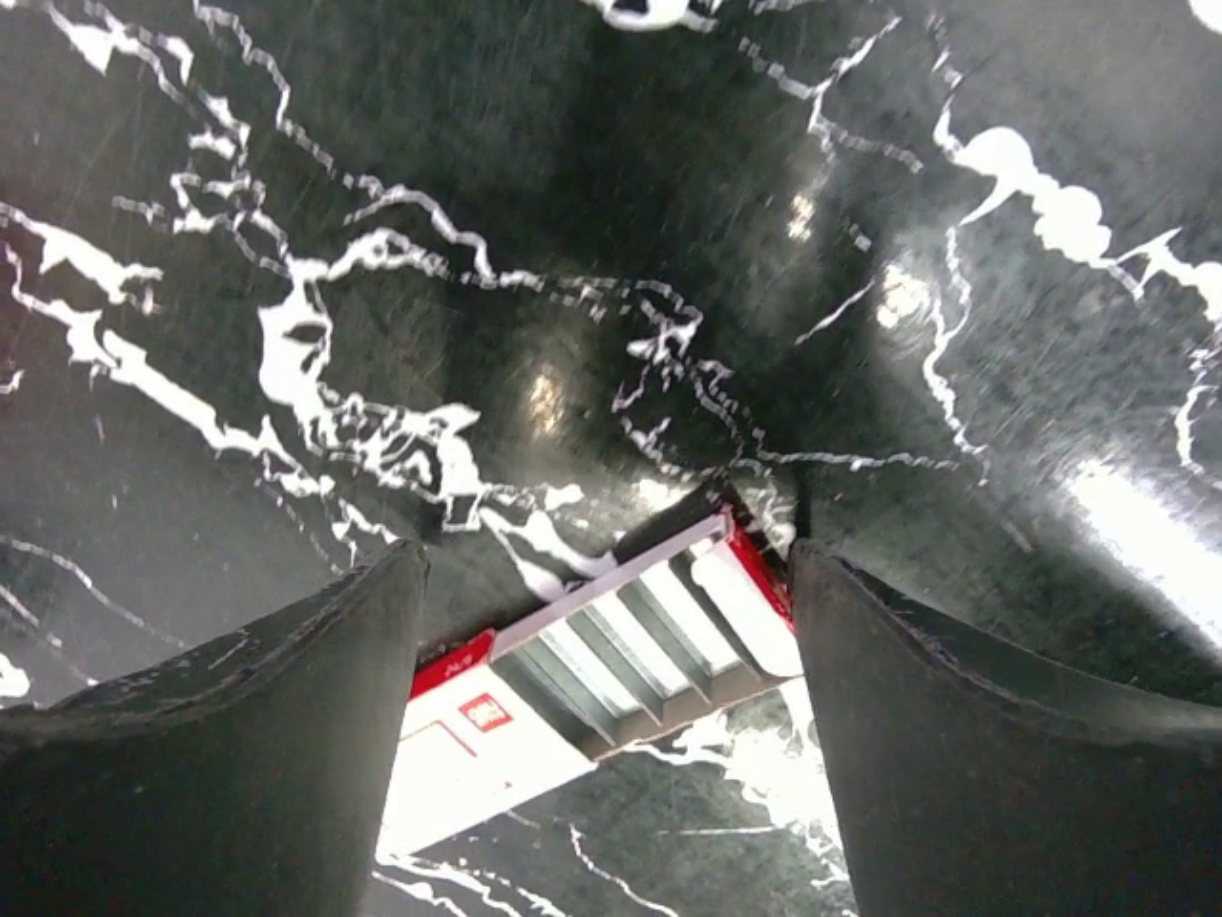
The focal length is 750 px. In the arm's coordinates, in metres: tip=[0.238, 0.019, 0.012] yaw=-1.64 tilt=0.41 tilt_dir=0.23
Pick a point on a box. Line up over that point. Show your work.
Box: pixel (573, 688)
Spot straight below the gripper: (613, 547)
Error right in the picture: about -0.009 m
Error up in the picture: about -0.036 m
Picture right, in the arm's axes = (cos(yaw), sin(yaw)) = (cos(-1.64), sin(-1.64)) = (-0.069, -0.998)
Picture up, in the arm's axes = (-sin(yaw), cos(yaw)) = (0.998, -0.069)
Move = error right * picture right + error up * picture up = -0.009 * (-0.069, -0.998) + (-0.036) * (0.998, -0.069) = (-0.035, 0.011) m
New position = tip + move = (0.238, 0.019) + (-0.035, 0.011) = (0.203, 0.030) m
Length of the move = sqrt((-0.035)^2 + 0.011^2) = 0.037 m
Lined up before the move (within 0.02 m)? 0.037 >= 0.02, so no
